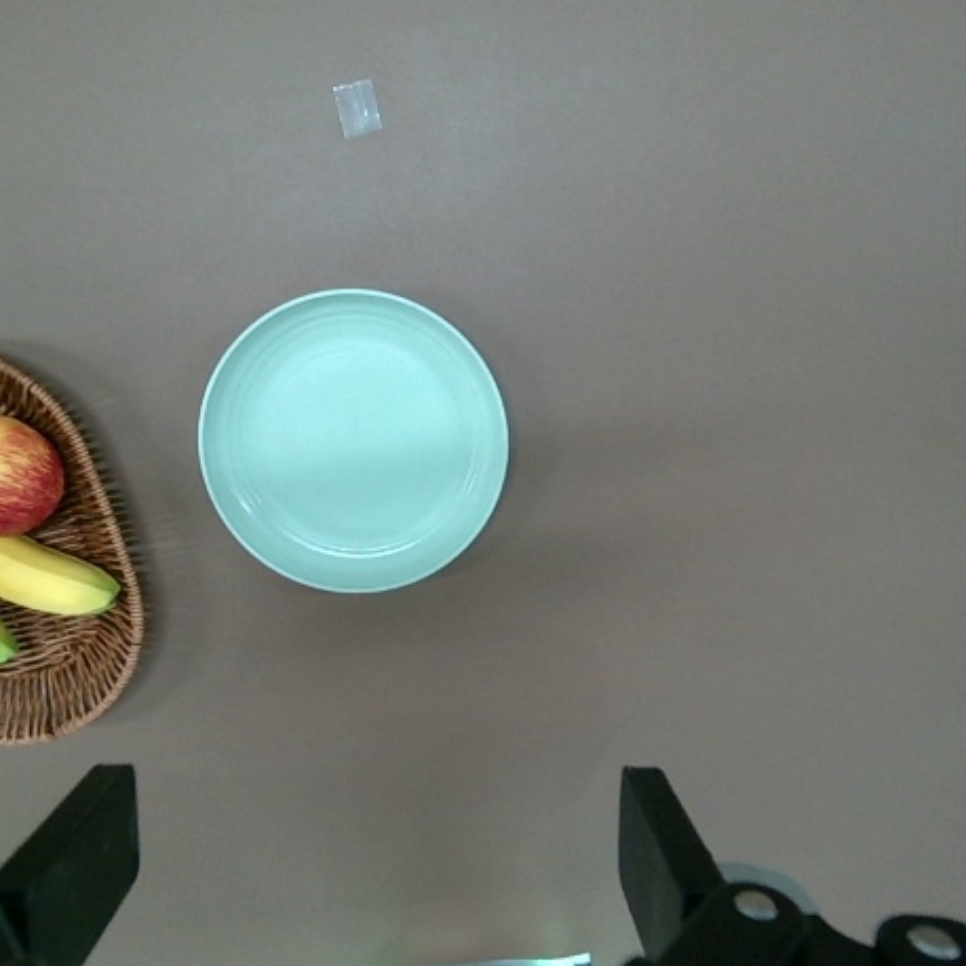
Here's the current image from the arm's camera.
### Tell me if the pale mint-green plate would slide into a 40 cm opening without touching the sides. Yes or no?
yes

### distance camera the pale mint-green plate
Tell me briefly.
Estimated at 54.1 cm.

